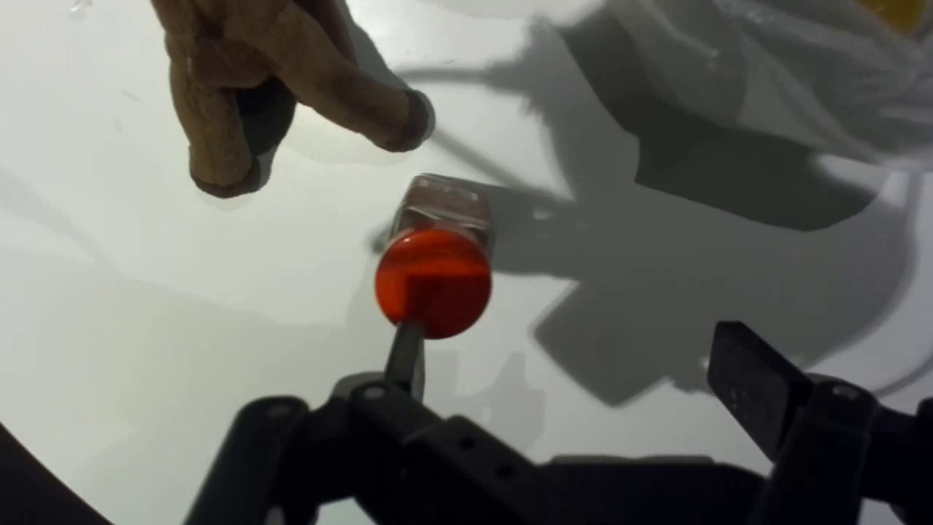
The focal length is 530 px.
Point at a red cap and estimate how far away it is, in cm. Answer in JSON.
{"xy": [432, 272], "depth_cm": 19.1}
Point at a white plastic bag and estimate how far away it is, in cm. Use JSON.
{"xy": [798, 70], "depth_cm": 20.3}
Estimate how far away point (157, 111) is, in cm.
27.6
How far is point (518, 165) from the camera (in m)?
0.29
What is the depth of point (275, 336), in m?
0.32
